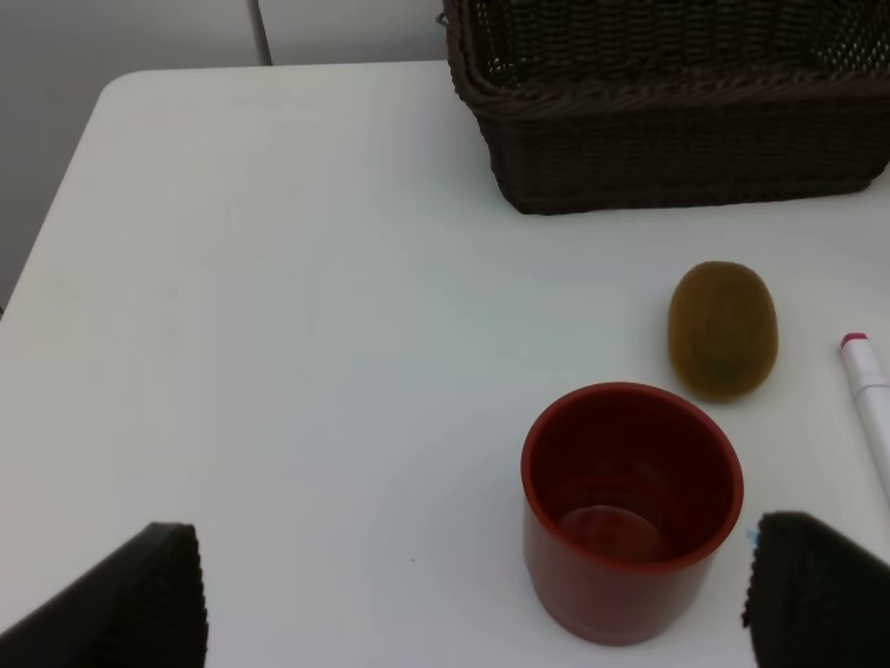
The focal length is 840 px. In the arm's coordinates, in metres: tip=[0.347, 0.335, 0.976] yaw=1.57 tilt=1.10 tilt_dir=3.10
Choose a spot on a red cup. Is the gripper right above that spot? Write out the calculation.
Red cup: pixel (633, 515)
Where the gripper would land: below the picture
Gap right in the picture ≈ 0.099 m
Gap up in the picture ≈ 0.134 m
Picture right, in the arm's axes = (cos(yaw), sin(yaw)) = (cos(1.57), sin(1.57)) = (0.001, 1.000)
Picture up, in the arm's axes = (-sin(yaw), cos(yaw)) = (-1.000, 0.001)
Move = gap right × picture right + gap up × picture up = 0.099 × (0.001, 1.000) + 0.134 × (-1.000, 0.001) = (-0.134, 0.099) m
New position = tip + move = (0.347, 0.335) + (-0.134, 0.099) = (0.213, 0.434) m
Length of the move = √((-0.134)² + 0.099²) = 0.167 m
Lined up (within 0.02 m)? 0.167 ≥ 0.02, so no
